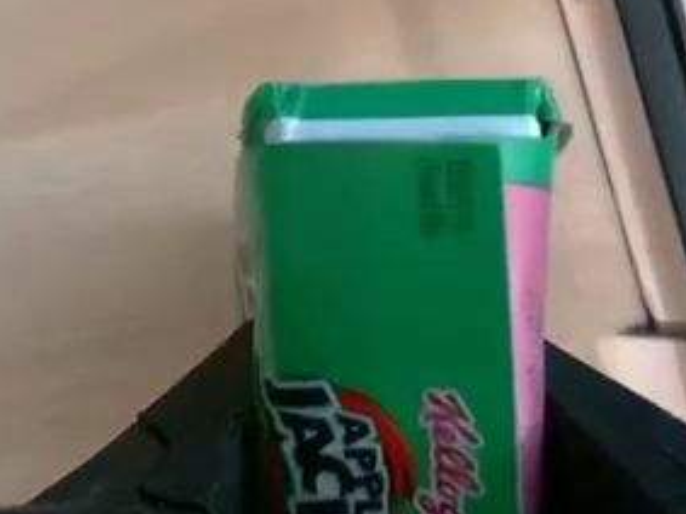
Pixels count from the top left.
### Which of these two is further from the camera: pixel <357, 340>, pixel <629, 103>?
pixel <629, 103>

### Quick one: depth of pixel <15, 56>, in mm?
185

### Could you work out the distance between pixel <15, 56> and pixel <629, 103>, in mm?
173

### Taking pixel <374, 367> as the closer one, how much farther is pixel <78, 15>, in mm?
117

### Is pixel <199, 255> less than 300 millimeters out from the lens? Answer yes or no.
yes

